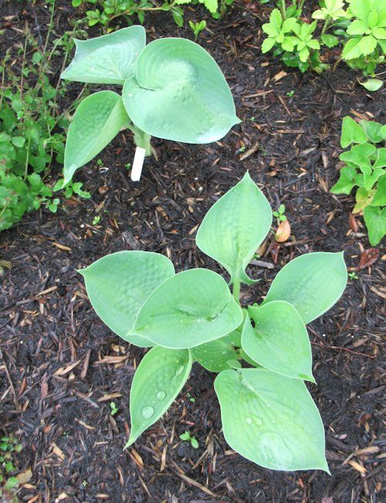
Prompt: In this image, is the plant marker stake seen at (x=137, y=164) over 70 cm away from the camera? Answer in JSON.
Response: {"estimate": true}

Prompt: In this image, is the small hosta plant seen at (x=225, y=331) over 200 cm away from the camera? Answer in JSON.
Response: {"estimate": false}

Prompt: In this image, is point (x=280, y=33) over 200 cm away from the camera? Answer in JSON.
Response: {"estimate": false}

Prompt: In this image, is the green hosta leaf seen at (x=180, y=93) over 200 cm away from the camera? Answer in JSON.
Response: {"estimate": false}

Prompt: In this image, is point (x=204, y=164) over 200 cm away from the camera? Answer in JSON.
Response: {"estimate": false}

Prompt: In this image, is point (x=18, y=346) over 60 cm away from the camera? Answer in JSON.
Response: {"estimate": true}

